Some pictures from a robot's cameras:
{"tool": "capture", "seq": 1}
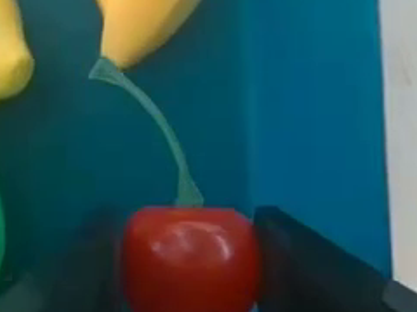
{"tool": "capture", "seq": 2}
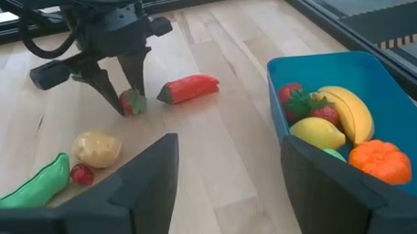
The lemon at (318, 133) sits 30.1 cm from the camera.
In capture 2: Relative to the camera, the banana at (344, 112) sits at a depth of 33.4 cm.
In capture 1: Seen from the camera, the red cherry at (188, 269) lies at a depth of 9.2 cm.
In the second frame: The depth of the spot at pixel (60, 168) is 30.9 cm.
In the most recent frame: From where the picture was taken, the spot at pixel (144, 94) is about 40.6 cm away.
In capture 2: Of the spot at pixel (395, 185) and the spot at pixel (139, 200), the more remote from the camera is the spot at pixel (395, 185).
